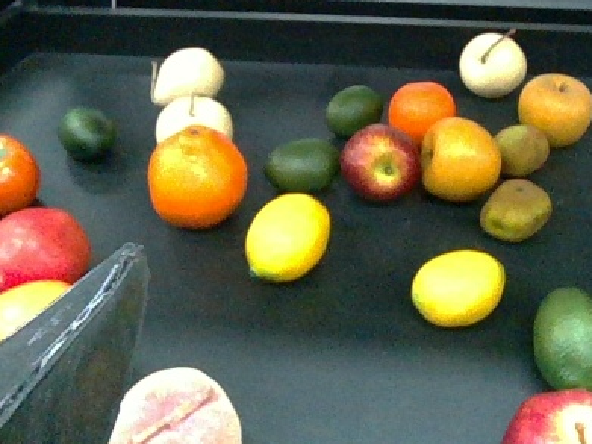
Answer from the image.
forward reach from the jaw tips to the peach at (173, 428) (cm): 15
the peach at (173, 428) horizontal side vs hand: left
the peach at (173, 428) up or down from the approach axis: down
